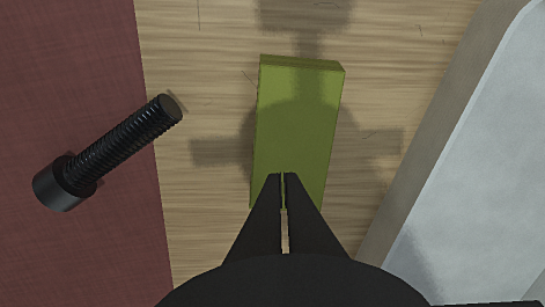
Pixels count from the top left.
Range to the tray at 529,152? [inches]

Roughly 10.1 inches from the viewpoint.

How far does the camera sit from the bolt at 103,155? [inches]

8.8 inches from the camera.

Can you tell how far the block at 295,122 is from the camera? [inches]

That's 8.5 inches.

